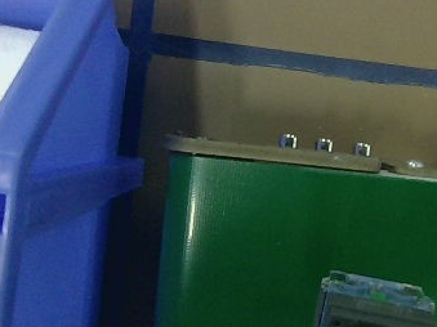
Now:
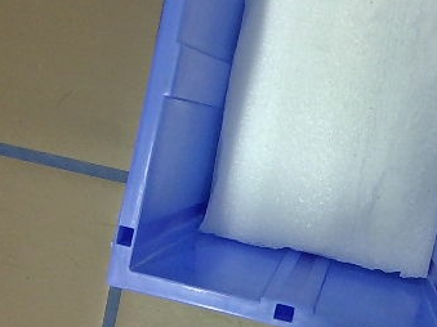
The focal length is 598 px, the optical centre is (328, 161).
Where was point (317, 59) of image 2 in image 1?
out of view
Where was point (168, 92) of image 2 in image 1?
out of view
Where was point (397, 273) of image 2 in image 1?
out of view
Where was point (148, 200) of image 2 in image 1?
out of view
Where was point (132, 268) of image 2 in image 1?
out of view
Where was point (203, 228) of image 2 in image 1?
out of view
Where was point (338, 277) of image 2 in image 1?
out of view
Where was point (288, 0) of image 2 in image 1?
out of view
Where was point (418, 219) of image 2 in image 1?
out of view
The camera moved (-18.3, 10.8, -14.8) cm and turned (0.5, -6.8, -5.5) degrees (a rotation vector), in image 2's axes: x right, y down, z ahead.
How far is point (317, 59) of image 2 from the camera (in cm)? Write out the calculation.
Match in image 1: out of view, so can't triangulate
Depth by eye ≈ 42.3 cm
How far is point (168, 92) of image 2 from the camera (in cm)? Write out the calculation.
Match in image 1: out of view, so can't triangulate
Depth by eye ≈ 32.7 cm
